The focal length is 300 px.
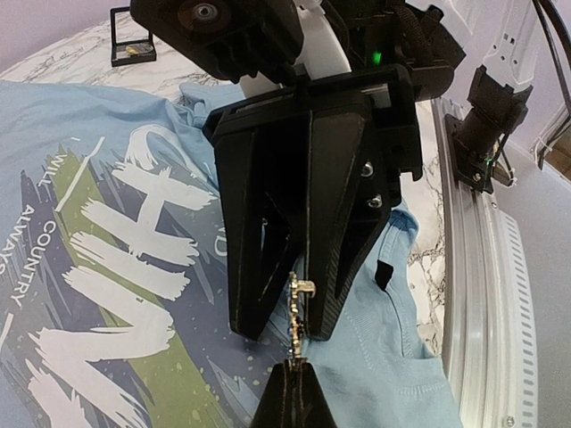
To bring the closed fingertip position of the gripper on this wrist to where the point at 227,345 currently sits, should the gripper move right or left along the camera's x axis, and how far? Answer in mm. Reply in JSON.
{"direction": "left", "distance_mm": 40}

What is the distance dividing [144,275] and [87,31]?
57.0cm

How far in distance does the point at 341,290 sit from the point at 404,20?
0.533ft

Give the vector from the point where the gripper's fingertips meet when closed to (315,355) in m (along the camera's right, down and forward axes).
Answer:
(0.013, 0.027, 0.072)

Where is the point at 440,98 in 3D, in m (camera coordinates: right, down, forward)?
(0.312, -0.254, 0.542)

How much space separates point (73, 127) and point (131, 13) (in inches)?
10.69

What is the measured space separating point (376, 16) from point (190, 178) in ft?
0.619

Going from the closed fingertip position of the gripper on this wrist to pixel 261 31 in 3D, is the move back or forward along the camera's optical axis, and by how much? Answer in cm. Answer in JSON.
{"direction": "back", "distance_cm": 1.7}

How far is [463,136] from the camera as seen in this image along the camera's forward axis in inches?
15.62

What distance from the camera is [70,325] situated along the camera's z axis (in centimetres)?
15.0

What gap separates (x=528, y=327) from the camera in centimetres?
23.8

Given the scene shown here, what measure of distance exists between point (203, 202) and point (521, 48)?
394 millimetres

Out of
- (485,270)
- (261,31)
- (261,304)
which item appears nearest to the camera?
(261,31)

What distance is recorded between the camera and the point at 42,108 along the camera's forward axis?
262 millimetres

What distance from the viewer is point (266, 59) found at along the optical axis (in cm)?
8.8

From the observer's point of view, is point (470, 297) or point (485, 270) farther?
point (485, 270)

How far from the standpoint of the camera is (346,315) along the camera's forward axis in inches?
7.52

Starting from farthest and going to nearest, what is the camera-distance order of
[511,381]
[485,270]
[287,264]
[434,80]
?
[485,270], [511,381], [434,80], [287,264]

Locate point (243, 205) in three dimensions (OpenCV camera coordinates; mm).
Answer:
(-18, -5, 109)

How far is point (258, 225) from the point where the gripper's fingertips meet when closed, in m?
0.056

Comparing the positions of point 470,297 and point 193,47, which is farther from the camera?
point 470,297

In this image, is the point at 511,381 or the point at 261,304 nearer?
the point at 261,304

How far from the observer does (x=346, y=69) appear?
0.382ft

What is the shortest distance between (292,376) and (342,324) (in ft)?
0.365

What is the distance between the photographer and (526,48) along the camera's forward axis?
9.42 inches

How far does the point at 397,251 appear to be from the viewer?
0.248 metres

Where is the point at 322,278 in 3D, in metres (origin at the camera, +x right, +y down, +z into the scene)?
(0.010, 0.019, 0.095)
